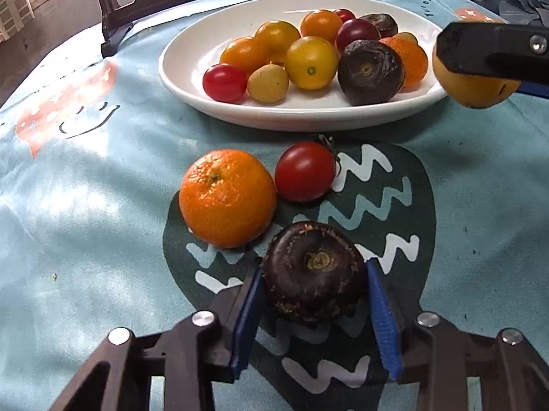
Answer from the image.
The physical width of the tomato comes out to 0.03m.
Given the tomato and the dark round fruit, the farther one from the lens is the tomato.
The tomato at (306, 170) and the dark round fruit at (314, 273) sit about 0.05m from each other.
